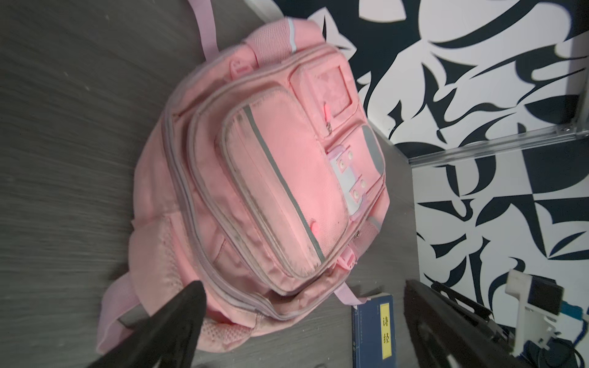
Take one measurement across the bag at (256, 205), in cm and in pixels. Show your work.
True size ~ 40.9 cm
Edge pixels: (220, 351), (304, 20)
Size in pixels = sqrt((304 - 220)**2 + (351 - 20)**2) = 341 px
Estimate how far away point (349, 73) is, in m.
0.39
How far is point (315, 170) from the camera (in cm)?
29.4
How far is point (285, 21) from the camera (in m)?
0.30
